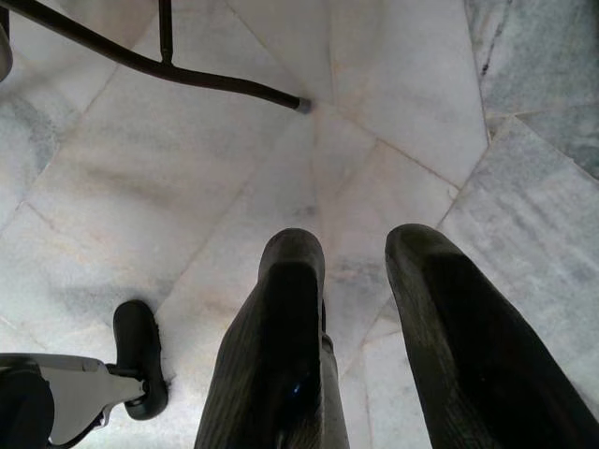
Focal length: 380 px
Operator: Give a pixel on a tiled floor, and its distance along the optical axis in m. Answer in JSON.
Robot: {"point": [141, 168], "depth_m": 0.662}
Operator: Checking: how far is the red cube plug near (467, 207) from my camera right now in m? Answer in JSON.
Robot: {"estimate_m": null}
